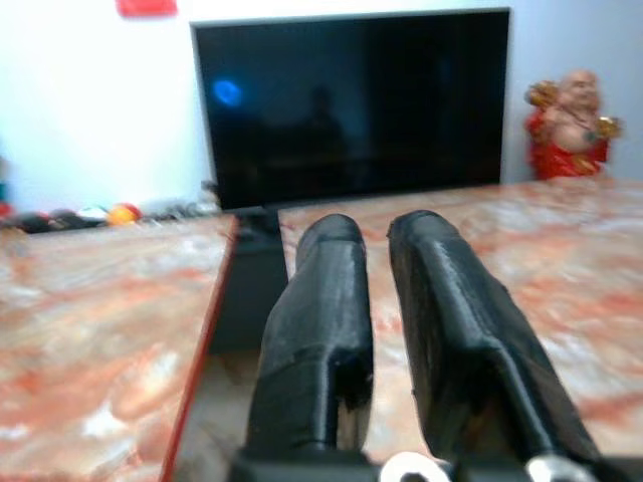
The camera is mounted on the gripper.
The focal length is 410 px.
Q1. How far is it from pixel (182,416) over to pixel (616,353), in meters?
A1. about 0.369 meters

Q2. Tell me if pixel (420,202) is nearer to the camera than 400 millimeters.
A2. no

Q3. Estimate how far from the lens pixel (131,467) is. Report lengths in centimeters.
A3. about 27.1 centimeters

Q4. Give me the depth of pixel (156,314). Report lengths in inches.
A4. about 19.2 inches

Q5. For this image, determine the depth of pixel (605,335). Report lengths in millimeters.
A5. about 366 millimeters

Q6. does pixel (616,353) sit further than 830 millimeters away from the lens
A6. no

